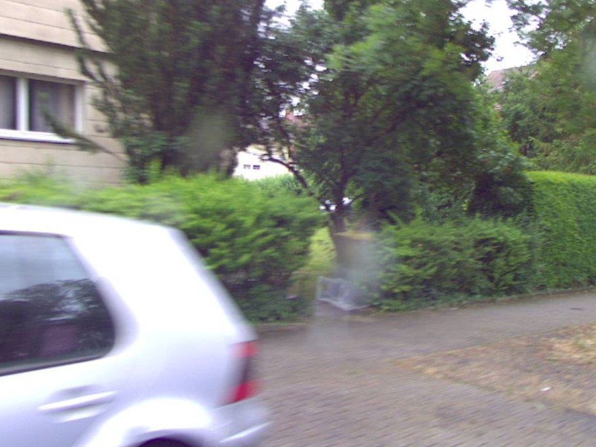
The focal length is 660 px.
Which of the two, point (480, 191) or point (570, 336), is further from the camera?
point (480, 191)

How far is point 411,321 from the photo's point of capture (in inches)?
351

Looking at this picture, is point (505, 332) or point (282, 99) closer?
point (505, 332)

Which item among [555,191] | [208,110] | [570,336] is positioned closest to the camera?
[570,336]

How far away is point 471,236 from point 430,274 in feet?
4.08

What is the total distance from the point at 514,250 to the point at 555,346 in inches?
176

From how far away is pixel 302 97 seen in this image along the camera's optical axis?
10.4 meters

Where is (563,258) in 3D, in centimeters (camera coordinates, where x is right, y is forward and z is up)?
(540, 1366, -69)

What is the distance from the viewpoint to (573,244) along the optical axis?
45.5 ft

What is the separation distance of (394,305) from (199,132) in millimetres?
3795

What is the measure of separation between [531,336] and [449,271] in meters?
2.63

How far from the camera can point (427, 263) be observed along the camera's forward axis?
1028cm

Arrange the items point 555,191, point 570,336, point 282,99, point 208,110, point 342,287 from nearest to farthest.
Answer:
1. point 570,336
2. point 208,110
3. point 342,287
4. point 282,99
5. point 555,191

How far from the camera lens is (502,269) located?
1194cm

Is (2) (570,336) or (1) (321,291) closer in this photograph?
(2) (570,336)

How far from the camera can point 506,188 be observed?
12.6 metres

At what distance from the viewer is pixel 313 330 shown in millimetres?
7804

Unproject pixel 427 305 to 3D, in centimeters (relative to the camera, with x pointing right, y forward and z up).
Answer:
(199, 1021, -122)

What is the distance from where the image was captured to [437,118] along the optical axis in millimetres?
10234

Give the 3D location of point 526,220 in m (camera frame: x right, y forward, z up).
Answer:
(4.35, 12.80, 0.06)

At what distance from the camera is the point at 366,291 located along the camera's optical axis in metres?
10.1

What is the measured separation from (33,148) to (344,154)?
207 inches

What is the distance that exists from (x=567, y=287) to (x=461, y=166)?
319 centimetres
